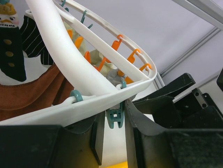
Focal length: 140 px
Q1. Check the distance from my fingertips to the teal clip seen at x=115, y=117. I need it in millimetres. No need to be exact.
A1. 17 mm

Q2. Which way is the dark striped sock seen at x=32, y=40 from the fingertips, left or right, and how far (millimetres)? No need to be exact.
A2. 161 mm to the left

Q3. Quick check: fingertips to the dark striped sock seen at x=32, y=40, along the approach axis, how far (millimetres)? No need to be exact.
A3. 151 mm

